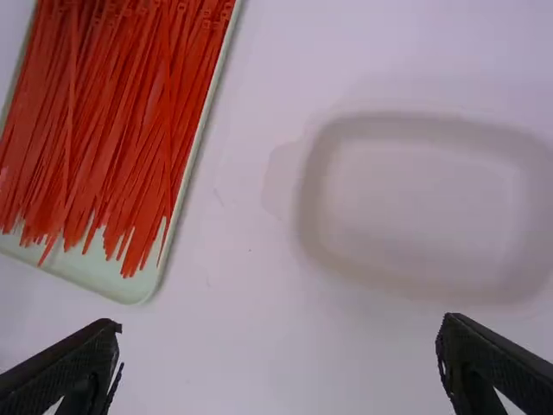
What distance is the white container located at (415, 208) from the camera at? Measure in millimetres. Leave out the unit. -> 277
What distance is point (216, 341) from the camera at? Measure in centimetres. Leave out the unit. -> 31
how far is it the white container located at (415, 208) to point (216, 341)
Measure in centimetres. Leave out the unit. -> 21
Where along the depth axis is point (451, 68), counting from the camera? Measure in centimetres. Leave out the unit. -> 28
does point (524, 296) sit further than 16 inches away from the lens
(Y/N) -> N
